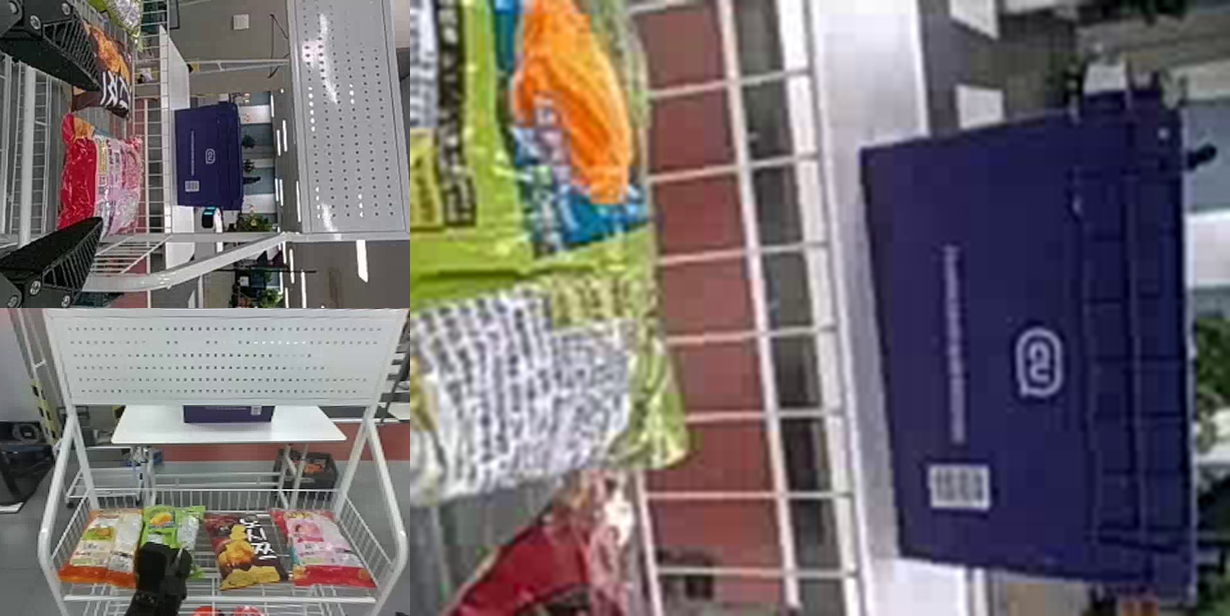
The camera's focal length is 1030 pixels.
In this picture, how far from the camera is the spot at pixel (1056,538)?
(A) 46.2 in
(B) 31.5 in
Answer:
A
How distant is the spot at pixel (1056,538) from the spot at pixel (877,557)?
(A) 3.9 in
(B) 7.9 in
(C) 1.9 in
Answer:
B
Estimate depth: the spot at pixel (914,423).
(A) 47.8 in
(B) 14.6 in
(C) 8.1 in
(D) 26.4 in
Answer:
A
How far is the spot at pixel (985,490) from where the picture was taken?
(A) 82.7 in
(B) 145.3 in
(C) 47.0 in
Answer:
C
